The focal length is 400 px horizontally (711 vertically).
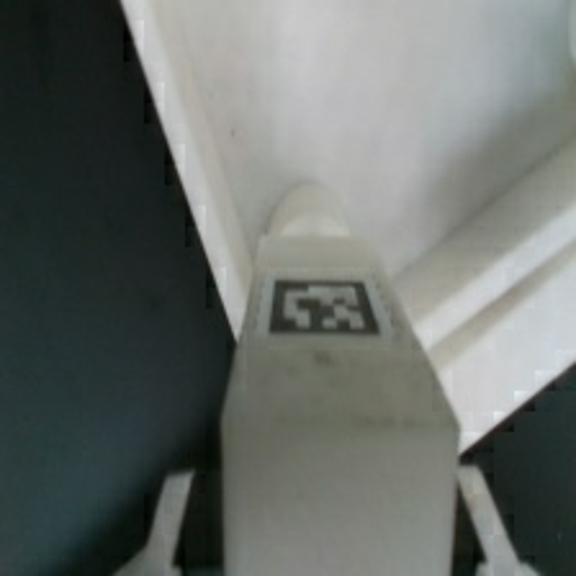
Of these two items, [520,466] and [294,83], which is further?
[520,466]

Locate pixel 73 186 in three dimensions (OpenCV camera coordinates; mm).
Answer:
(-80, -20, 149)

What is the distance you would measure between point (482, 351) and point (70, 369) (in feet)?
0.51

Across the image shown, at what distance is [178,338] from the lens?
0.16 metres

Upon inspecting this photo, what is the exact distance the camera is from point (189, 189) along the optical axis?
0.12 meters

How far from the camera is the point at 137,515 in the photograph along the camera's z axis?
179mm

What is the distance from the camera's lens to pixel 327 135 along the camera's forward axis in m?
0.14

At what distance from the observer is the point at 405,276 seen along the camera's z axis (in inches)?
6.06

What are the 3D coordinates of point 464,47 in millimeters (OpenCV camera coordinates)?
(59, -45, 139)

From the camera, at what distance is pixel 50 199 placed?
0.15 metres

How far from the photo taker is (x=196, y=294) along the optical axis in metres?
0.16

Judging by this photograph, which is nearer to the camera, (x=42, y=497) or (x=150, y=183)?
(x=150, y=183)

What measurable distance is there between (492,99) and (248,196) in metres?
0.09

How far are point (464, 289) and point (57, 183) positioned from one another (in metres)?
0.14

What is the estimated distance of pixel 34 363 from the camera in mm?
163

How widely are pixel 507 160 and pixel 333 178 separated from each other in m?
0.06

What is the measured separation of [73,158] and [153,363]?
0.05 m

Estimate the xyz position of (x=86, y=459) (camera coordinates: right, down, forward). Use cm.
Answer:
(-8.7, 4.2, 17.3)

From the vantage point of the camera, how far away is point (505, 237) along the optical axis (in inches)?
5.33

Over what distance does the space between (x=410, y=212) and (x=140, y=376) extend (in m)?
0.11

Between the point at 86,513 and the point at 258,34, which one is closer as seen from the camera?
the point at 258,34
